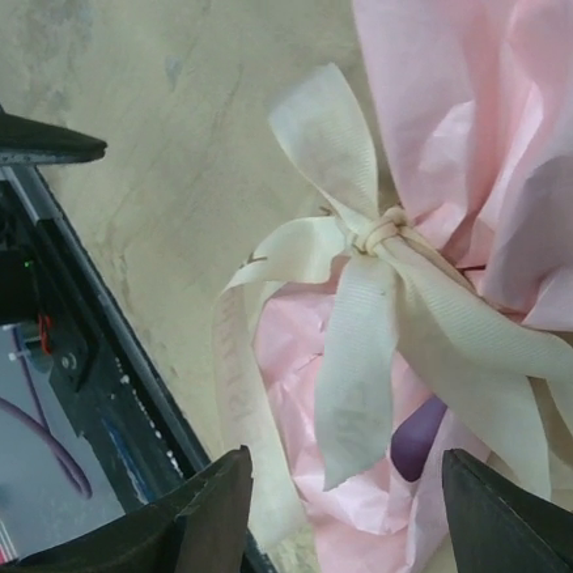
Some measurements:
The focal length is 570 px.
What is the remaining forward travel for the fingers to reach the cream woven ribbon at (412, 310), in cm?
2.5
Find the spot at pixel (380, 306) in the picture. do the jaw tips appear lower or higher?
lower
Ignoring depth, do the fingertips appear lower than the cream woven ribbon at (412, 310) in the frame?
yes
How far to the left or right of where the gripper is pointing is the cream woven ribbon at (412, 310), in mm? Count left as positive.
-17
